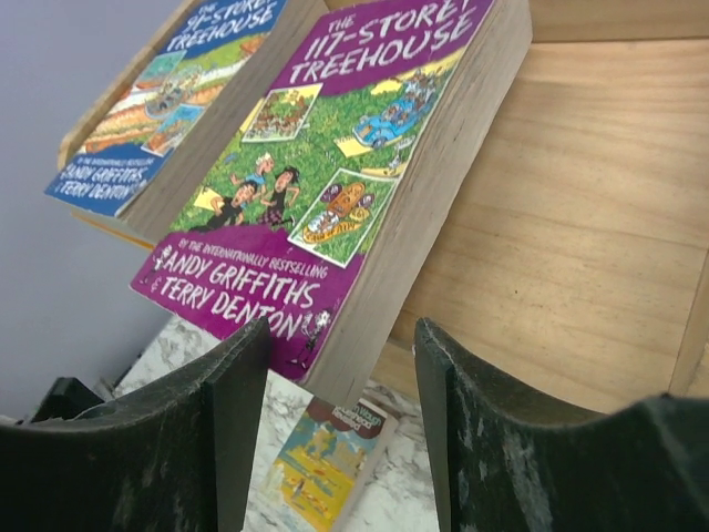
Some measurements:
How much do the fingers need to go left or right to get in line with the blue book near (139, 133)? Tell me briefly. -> For the blue book near (139, 133): 5.3 inches left.
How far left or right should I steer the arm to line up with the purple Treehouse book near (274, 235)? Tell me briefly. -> 1.1 inches left, more or less.
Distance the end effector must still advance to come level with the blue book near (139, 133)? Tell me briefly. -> 6.4 inches or so.
